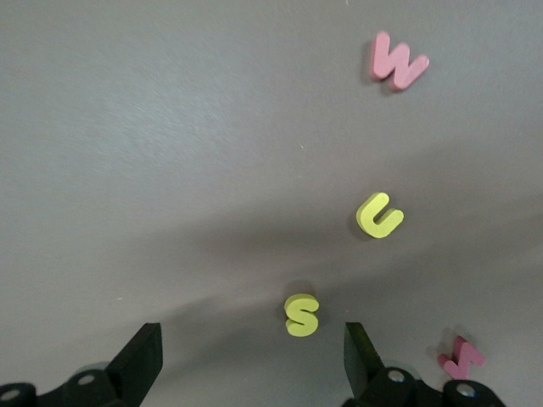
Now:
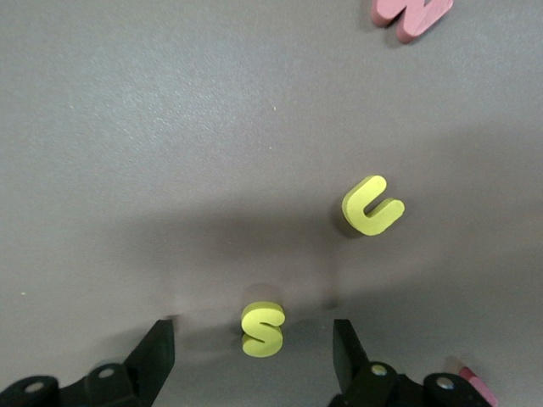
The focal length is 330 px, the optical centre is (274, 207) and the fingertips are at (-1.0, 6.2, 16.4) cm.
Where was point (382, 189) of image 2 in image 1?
[386, 202]
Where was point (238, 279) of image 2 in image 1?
[279, 277]
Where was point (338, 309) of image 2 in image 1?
[358, 297]
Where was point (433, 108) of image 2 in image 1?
[420, 138]
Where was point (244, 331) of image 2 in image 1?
[288, 317]
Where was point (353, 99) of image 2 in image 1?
[360, 135]
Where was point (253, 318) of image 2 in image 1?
[295, 306]
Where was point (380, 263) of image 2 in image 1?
[388, 258]
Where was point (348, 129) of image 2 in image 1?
[357, 158]
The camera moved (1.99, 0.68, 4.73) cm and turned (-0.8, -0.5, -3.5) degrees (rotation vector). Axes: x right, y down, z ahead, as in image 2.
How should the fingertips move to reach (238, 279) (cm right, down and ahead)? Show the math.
Same point in image 1: (279, 277)
Lens distortion: small
With the camera's turn undone = (279, 277) rotated by (0.8, 0.5, 3.5) degrees = (278, 272)
Parallax in x = 278 - 238 = 40 px
Pixels from centre = 278 - 274 = 4 px
Depth = (focal length · move right - pixels from centre · move ahead) / parallax = (330 · 1.99 - 4 · 4.73) / 40 = (656.7 - 18.92) / 40 = 637.78 / 40 = 15.9 cm
Right of the camera = (x - centre x) · depth / focal length = (238 - 274) · 15.9 / 330 = -1.7 cm
Down from the camera = (y - centre y) · depth / focal length = (279 - 207) · 15.9 / 330 = 3.5 cm
From the fingertips = (right, down, depth) - fingertips = (-1.7, 3.5, 15.9) - (-1.0, 6.2, 16.4) = (-0.7, -2.7, -0.5) cm
Between the fingers? no
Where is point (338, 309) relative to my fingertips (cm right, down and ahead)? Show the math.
Same point in image 1: (358, 297)
Lens distortion: small
With the camera's turn undone = (358, 297) rotated by (0.8, 0.5, 3.5) degrees = (355, 297)
Parallax in x = 355 - 338 = 17 px
Pixels from centre = 355 - 274 = 81 px
Depth = (focal length · move right - pixels from centre · move ahead) / parallax = (330 · 1.99 - 81 · 4.73) / 17 = (656.7 - 383.13) / 17 = 273.57 / 17 = 16.1 cm
Right of the camera = (x - centre x) · depth / focal length = (338 - 274) · 16.1 / 330 = 3.1 cm
Down from the camera = (y - centre y) · depth / focal length = (309 - 207) · 16.1 / 330 = 5.0 cm
From the fingertips = (right, down, depth) - fingertips = (3.1, 5.0, 16.1) - (-1.0, 6.2, 16.4) = (4.1, -1.2, -0.3) cm
Between the fingers? maybe
